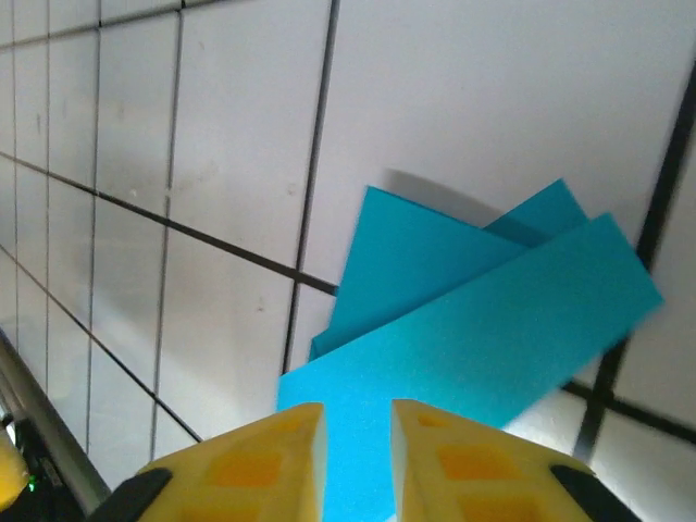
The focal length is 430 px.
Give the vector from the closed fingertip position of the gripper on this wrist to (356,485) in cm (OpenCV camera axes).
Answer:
(0.0, 2.9, 3.1)

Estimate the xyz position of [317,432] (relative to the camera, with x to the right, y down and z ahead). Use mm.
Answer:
(-6, 34, 88)

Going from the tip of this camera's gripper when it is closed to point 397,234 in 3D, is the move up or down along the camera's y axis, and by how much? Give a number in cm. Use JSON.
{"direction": "up", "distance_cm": 4.3}

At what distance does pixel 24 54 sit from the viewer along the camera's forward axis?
0.36 m

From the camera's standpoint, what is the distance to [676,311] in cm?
8.4

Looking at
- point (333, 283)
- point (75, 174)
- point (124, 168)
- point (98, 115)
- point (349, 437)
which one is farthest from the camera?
point (75, 174)

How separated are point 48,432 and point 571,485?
47.4cm

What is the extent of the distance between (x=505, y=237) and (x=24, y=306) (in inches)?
19.11

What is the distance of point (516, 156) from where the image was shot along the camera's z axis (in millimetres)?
102

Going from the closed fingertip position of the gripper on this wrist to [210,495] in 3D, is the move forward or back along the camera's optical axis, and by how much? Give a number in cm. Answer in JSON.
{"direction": "back", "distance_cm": 3.5}

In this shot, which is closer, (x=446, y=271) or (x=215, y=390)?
(x=446, y=271)

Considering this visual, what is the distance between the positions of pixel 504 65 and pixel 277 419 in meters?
0.10

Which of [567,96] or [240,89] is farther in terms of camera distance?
[240,89]

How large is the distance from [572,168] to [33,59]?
424 millimetres

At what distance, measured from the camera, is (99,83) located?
26.3cm

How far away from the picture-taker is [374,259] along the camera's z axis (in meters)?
0.12

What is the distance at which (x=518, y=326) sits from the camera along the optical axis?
0.313 ft

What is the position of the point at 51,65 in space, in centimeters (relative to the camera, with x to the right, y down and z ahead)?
(-22.3, -15.1, 32.0)

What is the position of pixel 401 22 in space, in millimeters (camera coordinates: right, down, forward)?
(15, -69, 120)

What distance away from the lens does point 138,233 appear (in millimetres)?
240

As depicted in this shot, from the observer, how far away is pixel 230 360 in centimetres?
18.8

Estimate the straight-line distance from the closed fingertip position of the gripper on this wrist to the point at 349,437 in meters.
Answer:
0.03

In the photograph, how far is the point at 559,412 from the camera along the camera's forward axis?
100 millimetres

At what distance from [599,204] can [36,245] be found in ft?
1.44

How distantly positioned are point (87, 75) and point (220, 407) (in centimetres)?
23.2

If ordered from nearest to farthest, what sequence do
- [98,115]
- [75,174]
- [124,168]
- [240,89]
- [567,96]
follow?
[567,96], [240,89], [124,168], [98,115], [75,174]

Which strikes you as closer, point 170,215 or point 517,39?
point 517,39
